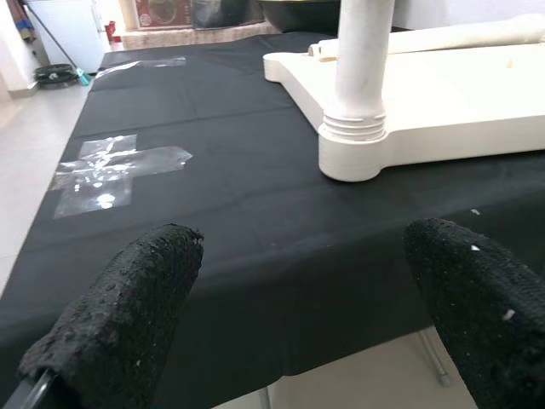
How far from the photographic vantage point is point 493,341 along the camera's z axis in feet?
0.201

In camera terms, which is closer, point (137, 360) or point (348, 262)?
point (137, 360)

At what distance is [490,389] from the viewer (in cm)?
6.3

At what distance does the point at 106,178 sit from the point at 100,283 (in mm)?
237

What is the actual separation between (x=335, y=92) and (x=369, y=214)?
0.282ft

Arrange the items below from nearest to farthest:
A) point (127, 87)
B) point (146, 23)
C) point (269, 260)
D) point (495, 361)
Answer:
point (495, 361)
point (269, 260)
point (127, 87)
point (146, 23)

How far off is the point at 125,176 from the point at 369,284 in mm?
200

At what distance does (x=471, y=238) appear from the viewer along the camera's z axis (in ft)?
0.240

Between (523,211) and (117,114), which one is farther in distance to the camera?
(117,114)

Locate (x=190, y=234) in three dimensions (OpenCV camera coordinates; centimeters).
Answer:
(-2.3, 0.8, 9.4)

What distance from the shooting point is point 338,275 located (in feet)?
0.664

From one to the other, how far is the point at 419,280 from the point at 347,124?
16.1 centimetres

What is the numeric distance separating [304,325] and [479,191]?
0.148 metres

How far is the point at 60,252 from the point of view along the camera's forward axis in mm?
202

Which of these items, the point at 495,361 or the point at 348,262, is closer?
the point at 495,361

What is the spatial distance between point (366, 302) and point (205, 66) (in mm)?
491

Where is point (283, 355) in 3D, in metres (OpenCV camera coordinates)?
(0.006, 0.092, 0.211)

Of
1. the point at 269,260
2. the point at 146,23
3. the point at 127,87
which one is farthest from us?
the point at 146,23

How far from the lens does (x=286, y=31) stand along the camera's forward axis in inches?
33.37

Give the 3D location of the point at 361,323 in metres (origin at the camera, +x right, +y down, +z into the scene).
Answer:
(0.055, 0.075, 0.219)

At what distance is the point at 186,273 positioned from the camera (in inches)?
3.55

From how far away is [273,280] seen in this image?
0.633 ft

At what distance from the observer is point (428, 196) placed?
0.232 metres
